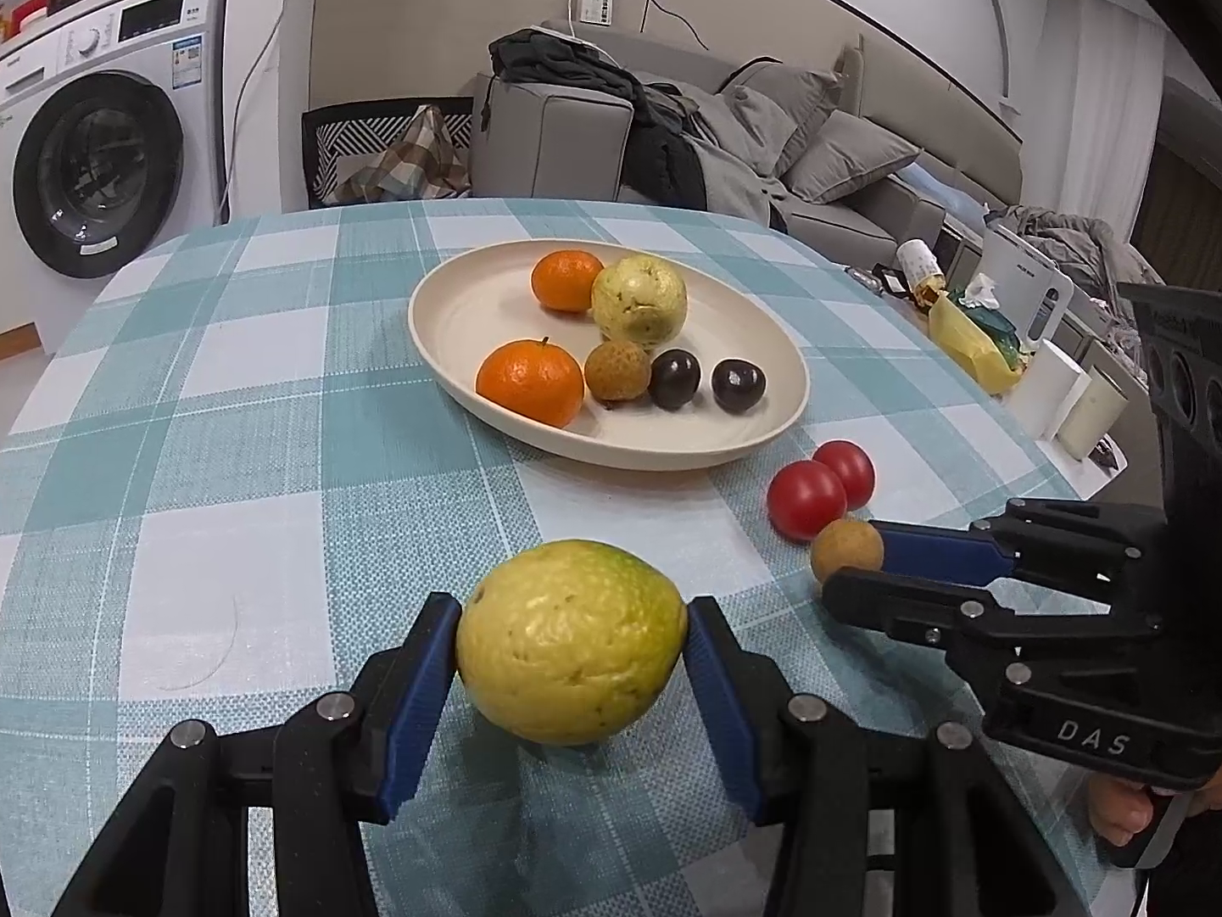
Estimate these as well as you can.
Which object has the greater depth, the cream plate at (x=474, y=304) or the pale guava at (x=573, y=633)? cream plate
Is the pale guava at (x=573, y=633) small enough across to fit a 94 mm opening? Yes
